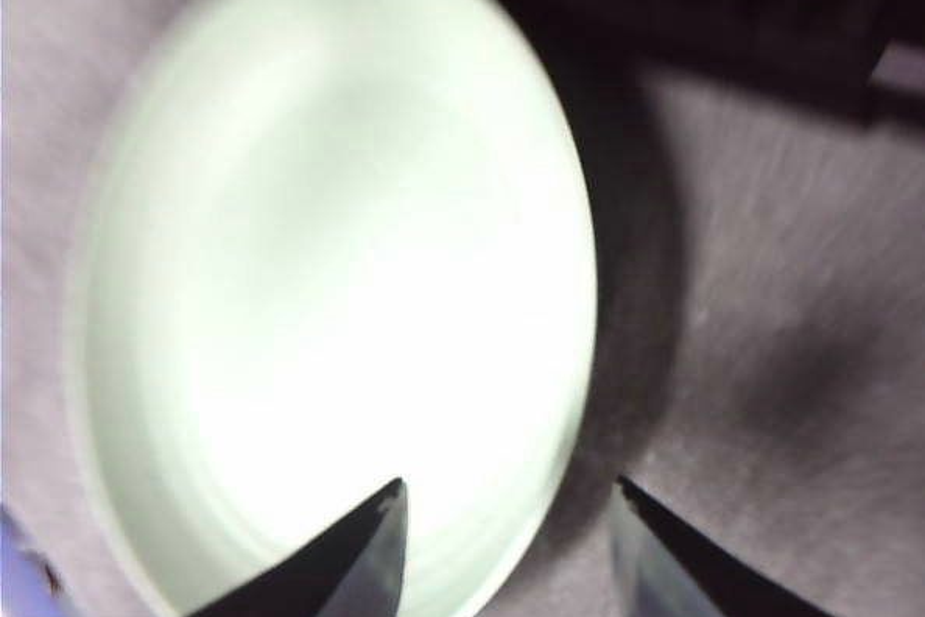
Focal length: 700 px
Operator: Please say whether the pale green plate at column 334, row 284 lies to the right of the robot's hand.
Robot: Nope.
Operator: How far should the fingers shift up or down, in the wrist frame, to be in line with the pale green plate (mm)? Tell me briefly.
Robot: Around 16 mm up, I think.
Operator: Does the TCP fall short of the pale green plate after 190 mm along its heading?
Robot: Nope.
